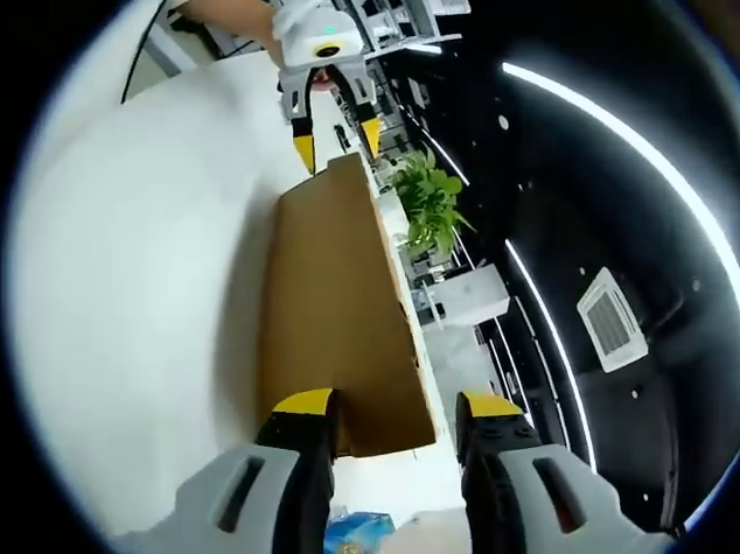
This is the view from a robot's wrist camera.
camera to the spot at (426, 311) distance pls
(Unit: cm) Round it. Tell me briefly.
Maybe 408 centimetres.
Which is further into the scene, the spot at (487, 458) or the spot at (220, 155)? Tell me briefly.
The farther one is the spot at (220, 155).
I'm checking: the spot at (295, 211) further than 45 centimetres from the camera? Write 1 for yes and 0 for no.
0
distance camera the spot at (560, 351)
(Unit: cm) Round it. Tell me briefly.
Depth: 282 centimetres.
